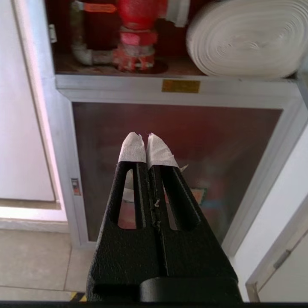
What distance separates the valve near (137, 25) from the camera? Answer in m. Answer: The valve near (137, 25) sits about 0.645 m away.
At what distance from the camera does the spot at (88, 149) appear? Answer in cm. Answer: Close to 82.5 cm.
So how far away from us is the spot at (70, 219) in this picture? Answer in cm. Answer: The depth is 105.0 cm.
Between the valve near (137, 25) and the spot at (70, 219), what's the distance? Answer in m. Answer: 0.743 m or so.
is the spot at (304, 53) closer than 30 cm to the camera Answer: No
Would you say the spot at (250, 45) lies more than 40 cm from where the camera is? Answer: Yes
